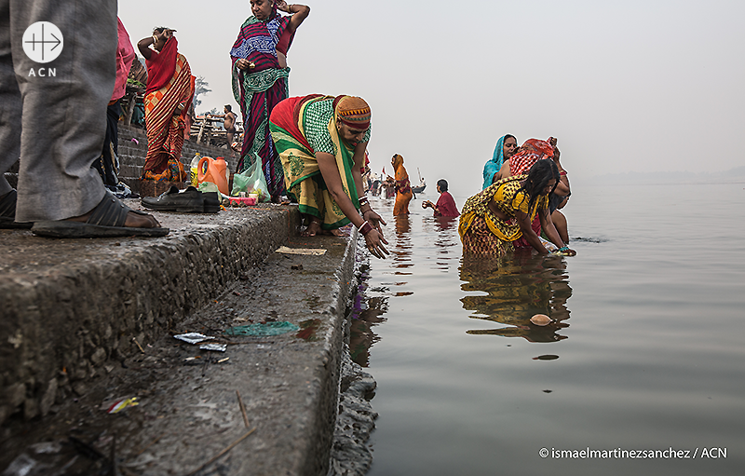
> In the real world, how wide is the plastic bag? Answer in m. Format: JSON
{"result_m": 0.30}
